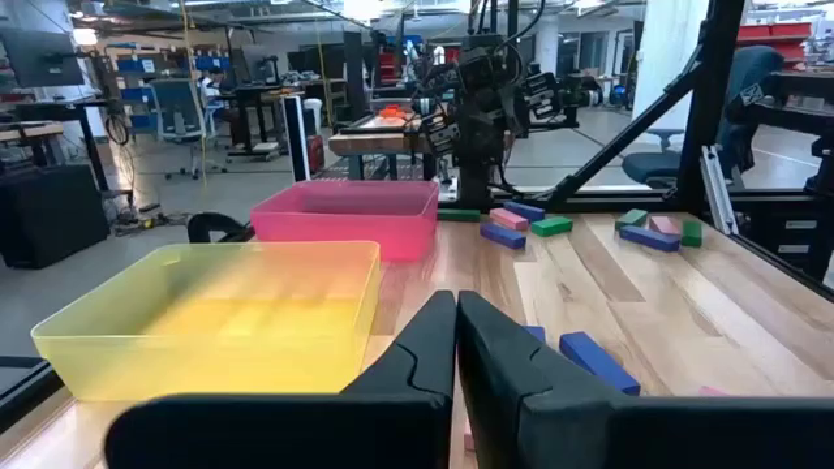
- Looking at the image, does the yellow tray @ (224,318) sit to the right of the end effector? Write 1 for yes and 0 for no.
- 0
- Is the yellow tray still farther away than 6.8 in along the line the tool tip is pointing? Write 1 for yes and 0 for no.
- 1
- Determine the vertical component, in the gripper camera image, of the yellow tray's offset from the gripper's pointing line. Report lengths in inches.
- 7.1 in down
